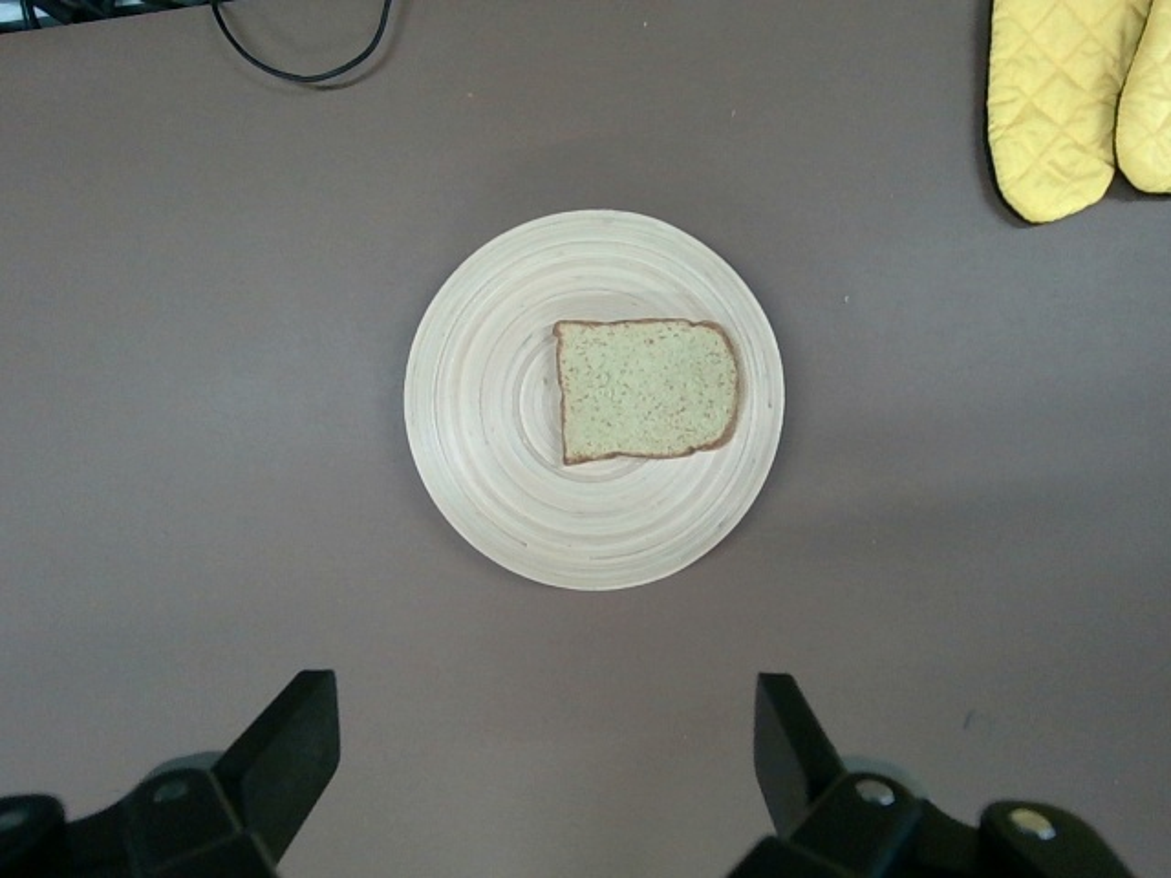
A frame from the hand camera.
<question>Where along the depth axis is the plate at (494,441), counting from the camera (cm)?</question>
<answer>59.2 centimeters.</answer>
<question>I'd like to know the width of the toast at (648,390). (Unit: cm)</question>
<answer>14.2 centimeters.</answer>
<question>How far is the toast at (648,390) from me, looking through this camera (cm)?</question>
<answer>56.5 centimeters.</answer>
